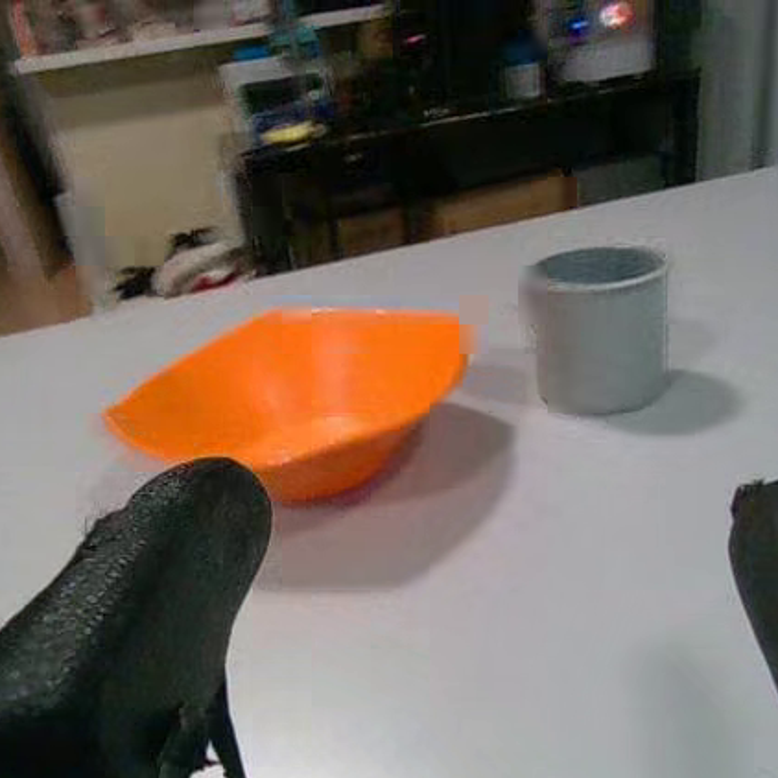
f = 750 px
The z-distance from the camera to the orange bowl is 18 inches.
The real width of the grey cup is roughly 3 inches.
The scene depth at the grey cup is 16 inches.
